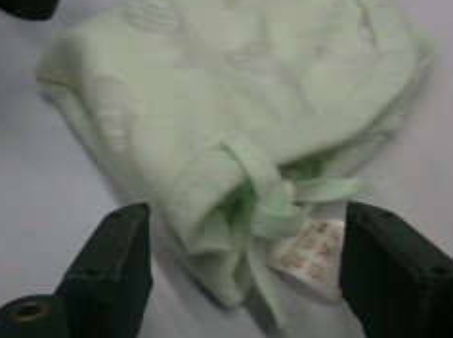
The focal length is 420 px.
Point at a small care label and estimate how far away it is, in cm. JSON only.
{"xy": [310, 253], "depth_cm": 11.7}
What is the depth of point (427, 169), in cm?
12.9
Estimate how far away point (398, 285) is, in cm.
6.8
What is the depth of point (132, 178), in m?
0.12
